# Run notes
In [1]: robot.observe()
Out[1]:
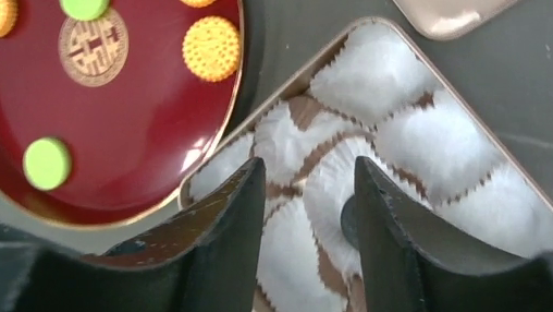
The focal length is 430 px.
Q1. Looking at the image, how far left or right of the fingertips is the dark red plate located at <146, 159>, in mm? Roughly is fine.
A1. left by 137 mm

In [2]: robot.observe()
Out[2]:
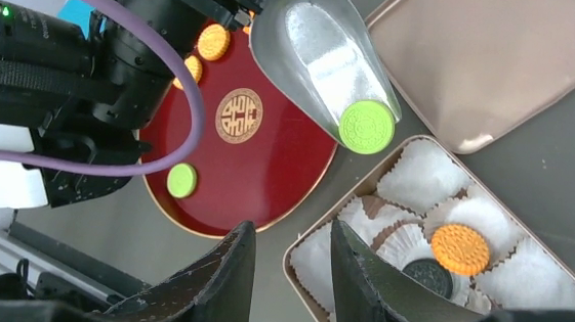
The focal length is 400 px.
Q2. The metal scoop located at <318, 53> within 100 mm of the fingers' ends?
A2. no

